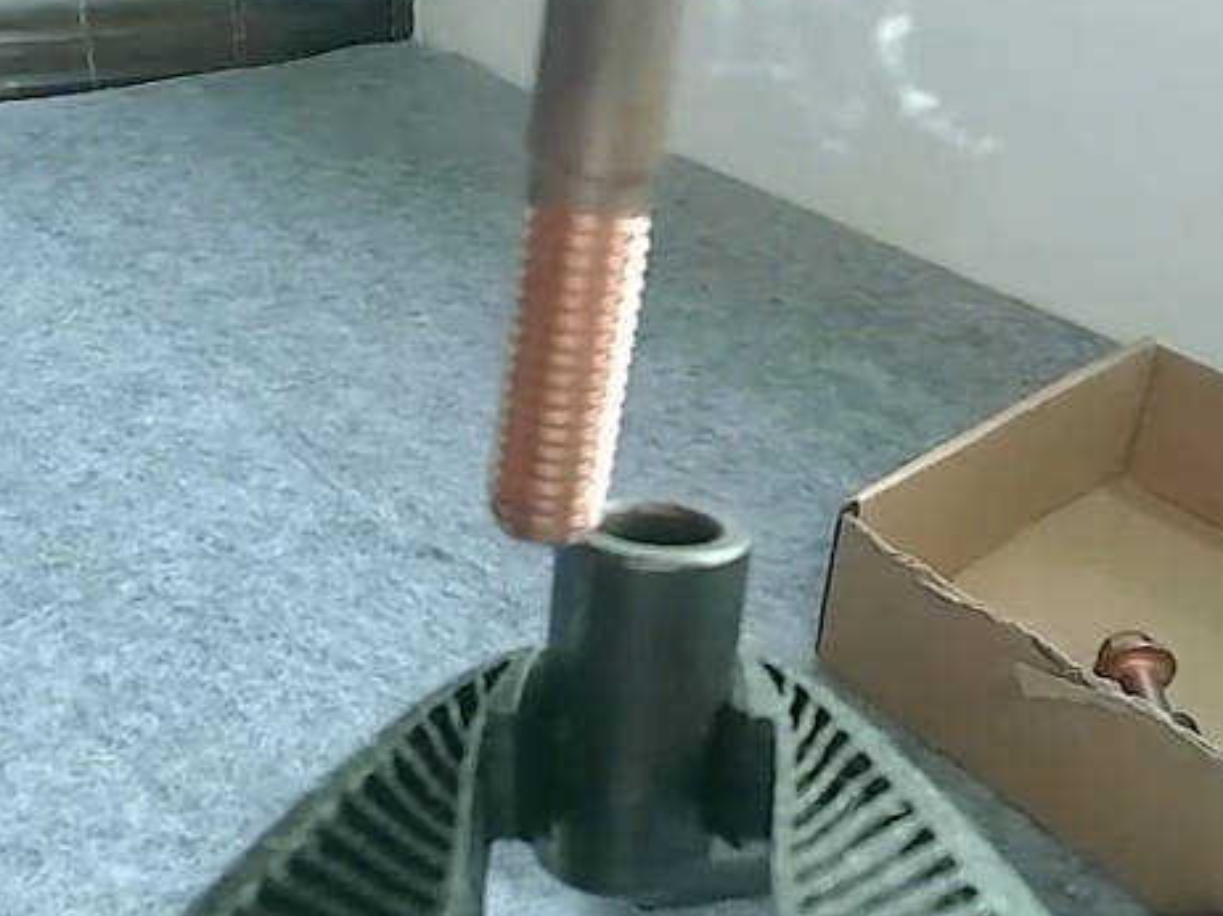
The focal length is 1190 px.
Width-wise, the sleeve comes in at 2 centimeters.
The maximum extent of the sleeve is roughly 4 centimeters.
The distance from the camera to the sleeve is 11 centimeters.
